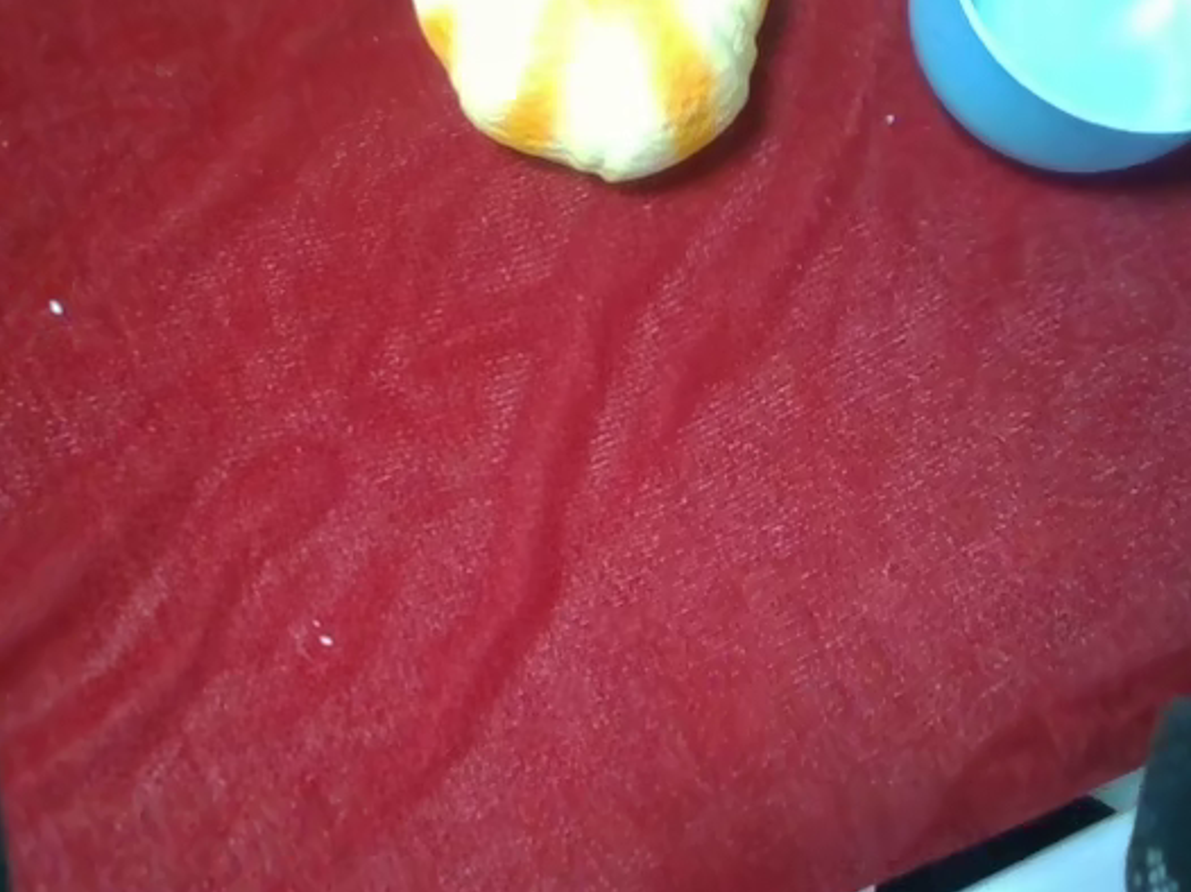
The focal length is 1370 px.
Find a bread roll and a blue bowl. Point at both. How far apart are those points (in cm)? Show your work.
Bread roll: at (596, 35), depth: about 39.0 cm
Blue bowl: at (1083, 35), depth: about 44.4 cm
Difference across the image: about 15.9 cm
Depth difference = 44.4 - 39.0 = 5.4 cm
Total distance = sqrt(difference across the image^2 + depth difference^2) = sqrt(15.9^2 + 5.4^2) = 16.8 cm
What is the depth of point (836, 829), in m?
0.405
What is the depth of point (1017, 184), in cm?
43.8
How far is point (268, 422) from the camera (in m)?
0.413
